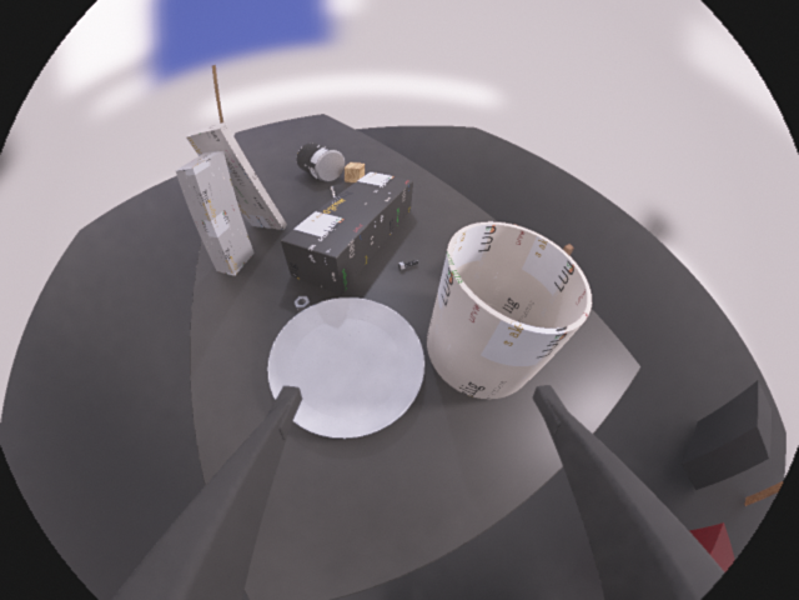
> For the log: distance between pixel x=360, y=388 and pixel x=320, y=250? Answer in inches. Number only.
5.9
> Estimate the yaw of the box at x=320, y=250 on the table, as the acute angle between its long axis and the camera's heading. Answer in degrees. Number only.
19
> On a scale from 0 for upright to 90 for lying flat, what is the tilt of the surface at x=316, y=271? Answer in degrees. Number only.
0
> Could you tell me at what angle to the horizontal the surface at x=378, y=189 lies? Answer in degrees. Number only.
0
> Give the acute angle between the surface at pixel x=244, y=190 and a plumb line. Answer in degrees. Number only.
22
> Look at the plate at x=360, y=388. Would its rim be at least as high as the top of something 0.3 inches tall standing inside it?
yes
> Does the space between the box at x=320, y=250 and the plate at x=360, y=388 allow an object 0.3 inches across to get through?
yes
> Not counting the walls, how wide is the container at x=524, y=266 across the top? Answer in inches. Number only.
4.7
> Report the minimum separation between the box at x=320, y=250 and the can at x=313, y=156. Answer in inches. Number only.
5.1
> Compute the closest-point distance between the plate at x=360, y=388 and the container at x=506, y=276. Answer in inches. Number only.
0.4
